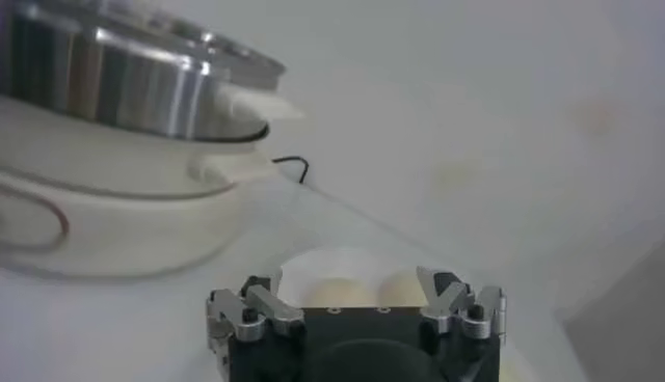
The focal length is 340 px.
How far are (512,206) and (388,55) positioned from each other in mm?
330

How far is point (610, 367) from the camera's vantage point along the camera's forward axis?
553 millimetres

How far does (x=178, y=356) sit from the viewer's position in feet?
0.89

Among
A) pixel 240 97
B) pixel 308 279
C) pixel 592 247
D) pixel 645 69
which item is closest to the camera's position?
pixel 240 97

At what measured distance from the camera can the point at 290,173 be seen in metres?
0.69

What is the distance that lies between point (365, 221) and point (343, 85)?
0.845ft

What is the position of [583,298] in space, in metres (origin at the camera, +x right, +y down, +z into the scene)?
(0.403, 0.164, 0.549)

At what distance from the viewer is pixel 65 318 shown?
0.26 meters

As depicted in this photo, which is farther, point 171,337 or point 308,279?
point 308,279

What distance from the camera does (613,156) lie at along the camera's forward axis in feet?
1.65

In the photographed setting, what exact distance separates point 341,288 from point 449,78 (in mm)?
383

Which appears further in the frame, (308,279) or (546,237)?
(546,237)

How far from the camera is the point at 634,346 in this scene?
535 mm

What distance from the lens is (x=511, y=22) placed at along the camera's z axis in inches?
20.31

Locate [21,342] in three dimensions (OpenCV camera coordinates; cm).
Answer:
(-21.6, 9.9, 23.3)

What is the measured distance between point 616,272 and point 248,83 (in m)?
0.60

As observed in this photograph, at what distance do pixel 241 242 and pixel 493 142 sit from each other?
42.2cm

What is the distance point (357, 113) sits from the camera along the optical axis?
62.9 centimetres

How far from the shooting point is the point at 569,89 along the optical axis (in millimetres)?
506

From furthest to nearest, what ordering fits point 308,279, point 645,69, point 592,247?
point 592,247, point 645,69, point 308,279

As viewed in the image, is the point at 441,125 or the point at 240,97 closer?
the point at 240,97

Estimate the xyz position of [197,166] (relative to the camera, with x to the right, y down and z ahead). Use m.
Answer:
(-0.112, -0.025, 0.278)

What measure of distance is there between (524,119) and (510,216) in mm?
157
